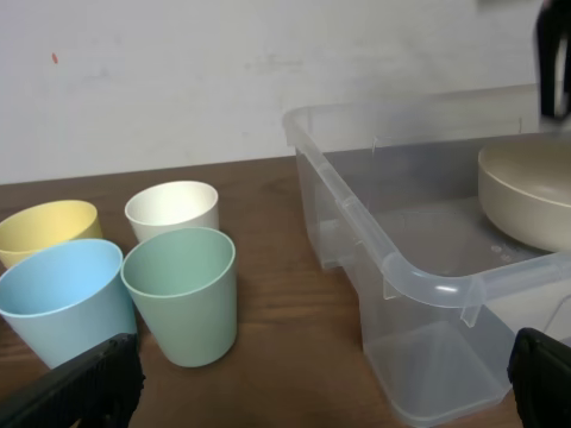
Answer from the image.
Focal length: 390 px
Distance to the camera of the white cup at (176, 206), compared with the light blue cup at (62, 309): farther.
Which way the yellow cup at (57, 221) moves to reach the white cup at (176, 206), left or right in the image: right.
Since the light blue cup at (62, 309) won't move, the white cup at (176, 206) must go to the left in the image to meet it.
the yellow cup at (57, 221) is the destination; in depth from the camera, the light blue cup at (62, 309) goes farther
